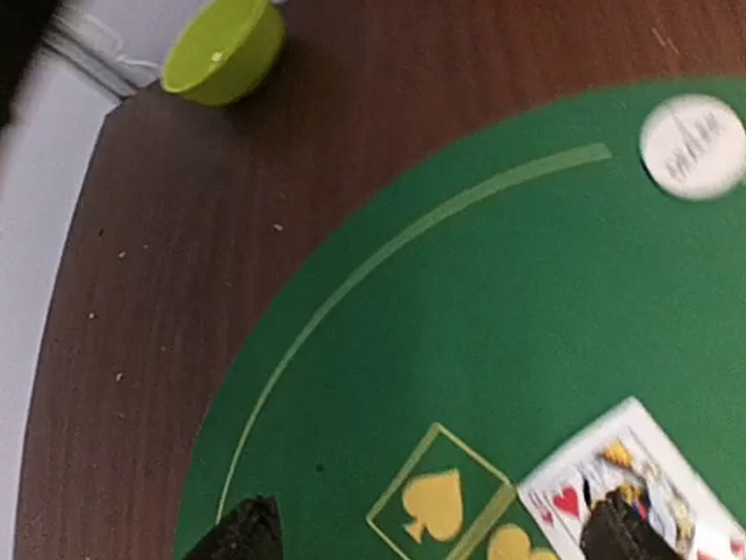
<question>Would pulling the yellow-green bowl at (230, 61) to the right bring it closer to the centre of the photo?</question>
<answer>yes</answer>
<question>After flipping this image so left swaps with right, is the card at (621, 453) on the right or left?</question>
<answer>left</answer>
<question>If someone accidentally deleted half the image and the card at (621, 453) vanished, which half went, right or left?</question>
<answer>right</answer>
